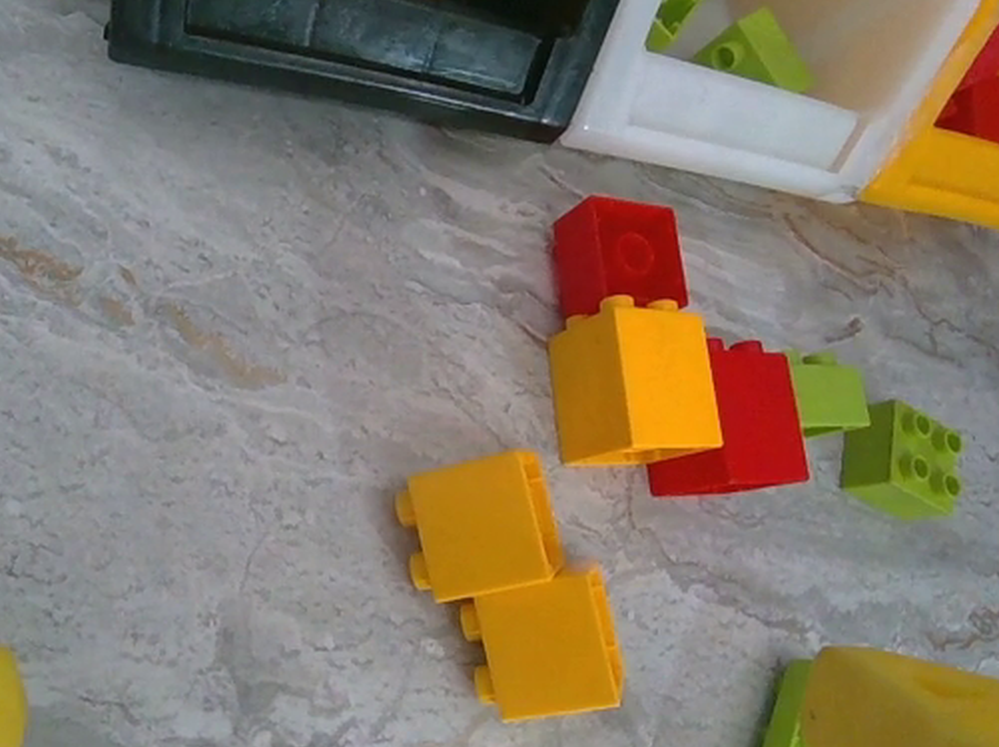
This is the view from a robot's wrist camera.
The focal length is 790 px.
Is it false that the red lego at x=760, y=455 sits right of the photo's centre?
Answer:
no
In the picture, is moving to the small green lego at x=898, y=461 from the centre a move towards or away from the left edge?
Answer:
away from
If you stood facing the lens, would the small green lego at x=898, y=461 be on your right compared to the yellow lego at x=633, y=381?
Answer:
no
